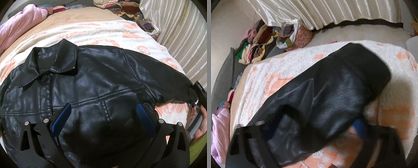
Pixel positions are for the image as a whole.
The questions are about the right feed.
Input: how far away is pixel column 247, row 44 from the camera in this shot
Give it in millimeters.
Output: 1033 mm or so.
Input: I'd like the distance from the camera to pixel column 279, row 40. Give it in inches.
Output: Around 46.8 in.
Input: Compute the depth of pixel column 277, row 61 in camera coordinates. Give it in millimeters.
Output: Maybe 276 mm.
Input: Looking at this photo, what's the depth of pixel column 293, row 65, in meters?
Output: About 0.206 m from the camera.
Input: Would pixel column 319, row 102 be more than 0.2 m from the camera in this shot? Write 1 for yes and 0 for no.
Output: 0
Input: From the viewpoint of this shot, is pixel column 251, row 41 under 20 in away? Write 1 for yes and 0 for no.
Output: 0
